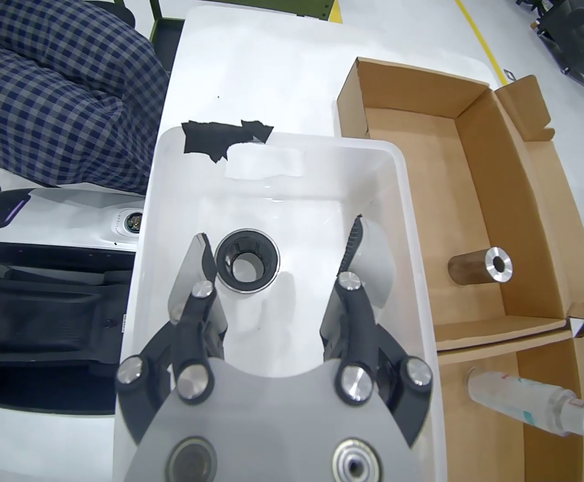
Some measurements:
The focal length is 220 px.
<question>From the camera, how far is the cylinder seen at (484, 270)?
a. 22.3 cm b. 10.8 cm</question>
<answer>a.</answer>
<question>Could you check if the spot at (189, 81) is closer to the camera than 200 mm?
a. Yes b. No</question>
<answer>b.</answer>
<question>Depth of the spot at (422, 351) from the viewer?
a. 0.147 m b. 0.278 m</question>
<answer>a.</answer>
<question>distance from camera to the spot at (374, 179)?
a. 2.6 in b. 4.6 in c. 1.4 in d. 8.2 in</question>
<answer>d.</answer>
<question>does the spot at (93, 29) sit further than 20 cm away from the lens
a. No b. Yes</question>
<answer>b.</answer>
